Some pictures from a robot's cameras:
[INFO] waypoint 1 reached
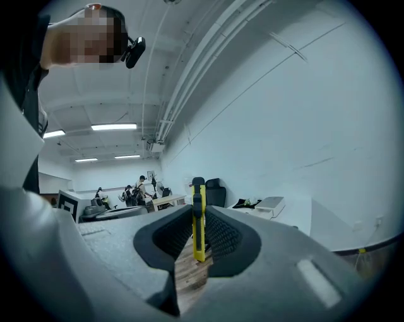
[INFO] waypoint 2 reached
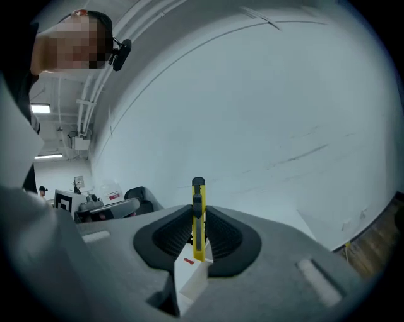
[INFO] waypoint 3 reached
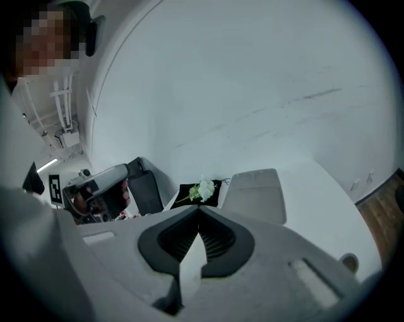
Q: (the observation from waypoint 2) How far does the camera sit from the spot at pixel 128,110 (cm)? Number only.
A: 101.1
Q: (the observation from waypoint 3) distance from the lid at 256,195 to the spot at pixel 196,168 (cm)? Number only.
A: 40.7
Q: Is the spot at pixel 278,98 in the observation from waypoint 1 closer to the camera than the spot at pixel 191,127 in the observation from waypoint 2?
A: No
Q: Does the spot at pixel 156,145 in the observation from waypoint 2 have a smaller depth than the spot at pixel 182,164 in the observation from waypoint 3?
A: No
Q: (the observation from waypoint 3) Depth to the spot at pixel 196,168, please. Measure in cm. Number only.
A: 61.8
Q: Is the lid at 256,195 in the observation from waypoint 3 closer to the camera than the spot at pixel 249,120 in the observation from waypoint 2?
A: Yes
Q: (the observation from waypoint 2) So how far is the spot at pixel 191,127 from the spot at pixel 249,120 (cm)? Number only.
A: 35.6
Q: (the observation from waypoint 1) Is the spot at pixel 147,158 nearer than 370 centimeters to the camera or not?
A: No
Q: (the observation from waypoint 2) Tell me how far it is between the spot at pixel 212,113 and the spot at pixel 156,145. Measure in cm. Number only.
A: 52.6
